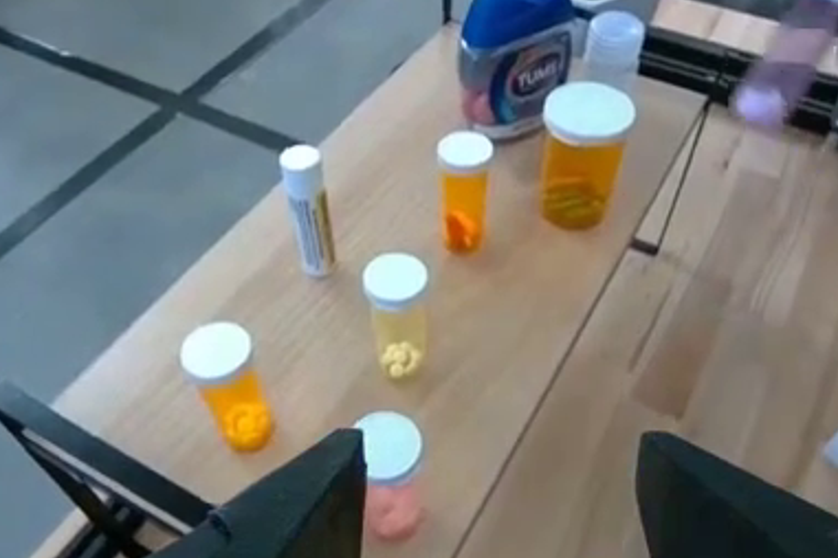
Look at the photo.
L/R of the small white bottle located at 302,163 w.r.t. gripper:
left
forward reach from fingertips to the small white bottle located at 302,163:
235 mm
